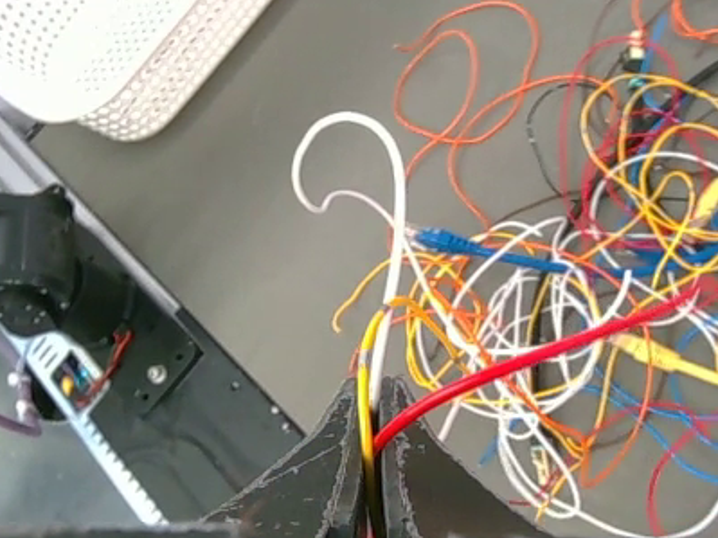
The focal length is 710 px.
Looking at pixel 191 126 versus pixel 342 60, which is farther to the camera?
pixel 191 126

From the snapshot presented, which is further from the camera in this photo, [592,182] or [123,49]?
[123,49]

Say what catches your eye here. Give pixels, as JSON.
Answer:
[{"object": "red cable", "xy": [553, 349]}, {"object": "white cable", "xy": [360, 157]}]

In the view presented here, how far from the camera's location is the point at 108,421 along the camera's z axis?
55.8 cm

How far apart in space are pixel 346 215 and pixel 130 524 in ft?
0.92

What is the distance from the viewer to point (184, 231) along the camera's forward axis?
602mm

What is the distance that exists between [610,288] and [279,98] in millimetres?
324

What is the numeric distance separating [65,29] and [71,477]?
45.1cm

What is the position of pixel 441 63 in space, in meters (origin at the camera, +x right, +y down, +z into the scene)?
(0.065, -0.161, 0.558)

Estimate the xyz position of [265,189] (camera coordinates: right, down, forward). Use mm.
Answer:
(-76, -64, 583)

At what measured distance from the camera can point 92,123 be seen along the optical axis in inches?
23.73

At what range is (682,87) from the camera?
0.47 metres

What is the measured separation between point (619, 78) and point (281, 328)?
30.2 centimetres

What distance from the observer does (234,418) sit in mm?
518

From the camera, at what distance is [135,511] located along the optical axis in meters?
0.52

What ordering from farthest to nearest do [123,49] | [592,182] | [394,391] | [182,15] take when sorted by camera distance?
1. [123,49]
2. [182,15]
3. [592,182]
4. [394,391]

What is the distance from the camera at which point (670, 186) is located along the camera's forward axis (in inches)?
17.71

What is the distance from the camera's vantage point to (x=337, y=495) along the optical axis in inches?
3.34
